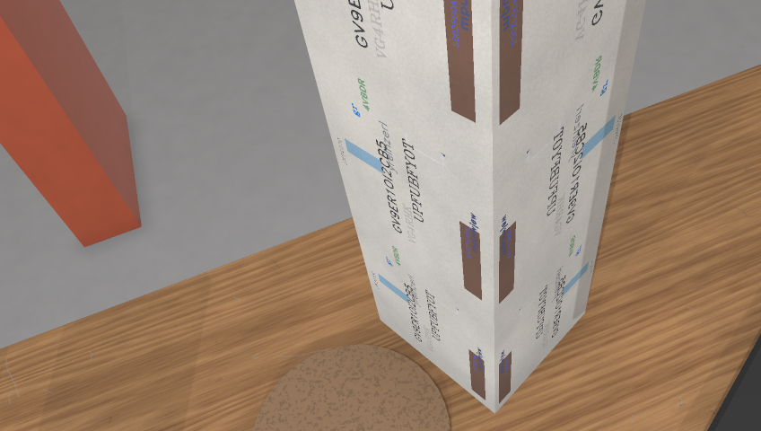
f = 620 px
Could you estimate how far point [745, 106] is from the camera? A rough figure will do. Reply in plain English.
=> 37 centimetres or so.
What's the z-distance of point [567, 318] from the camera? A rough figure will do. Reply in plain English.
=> 28 centimetres.
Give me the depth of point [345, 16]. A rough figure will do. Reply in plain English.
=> The depth is 16 centimetres.
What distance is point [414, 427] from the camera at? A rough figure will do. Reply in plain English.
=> Point [414, 427] sits about 27 centimetres away.
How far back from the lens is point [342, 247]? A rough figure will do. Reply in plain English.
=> Roughly 34 centimetres.
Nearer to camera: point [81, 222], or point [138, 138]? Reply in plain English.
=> Closer: point [81, 222]
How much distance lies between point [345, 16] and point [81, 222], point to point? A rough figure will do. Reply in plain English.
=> It comes to 136 centimetres.
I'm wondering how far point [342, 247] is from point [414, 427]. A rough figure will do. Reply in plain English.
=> Close to 11 centimetres.
